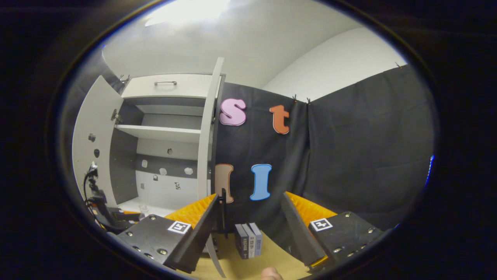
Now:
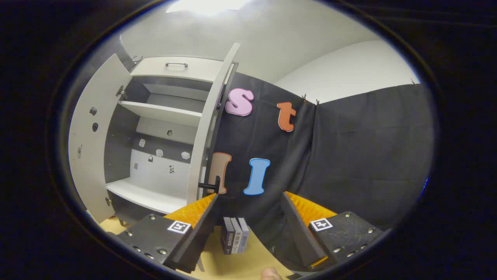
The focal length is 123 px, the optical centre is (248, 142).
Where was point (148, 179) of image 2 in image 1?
[157, 197]
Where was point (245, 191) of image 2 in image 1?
[252, 197]
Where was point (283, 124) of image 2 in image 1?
[278, 127]
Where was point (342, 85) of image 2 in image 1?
[330, 80]
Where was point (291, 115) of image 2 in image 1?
[285, 117]
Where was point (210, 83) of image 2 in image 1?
[203, 99]
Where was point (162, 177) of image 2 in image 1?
[169, 194]
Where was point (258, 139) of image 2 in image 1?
[256, 145]
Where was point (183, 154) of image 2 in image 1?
[186, 170]
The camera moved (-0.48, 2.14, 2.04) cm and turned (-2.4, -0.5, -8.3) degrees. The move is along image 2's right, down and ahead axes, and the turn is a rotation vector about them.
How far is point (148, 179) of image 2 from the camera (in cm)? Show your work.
Match in image 1: (157, 197)
Lens distortion: too large to triangulate
Depth by eye: about 54.8 cm
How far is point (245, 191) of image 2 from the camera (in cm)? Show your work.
Match in image 1: (252, 197)
Lens distortion: too large to triangulate
Depth by eye: about 79.3 cm
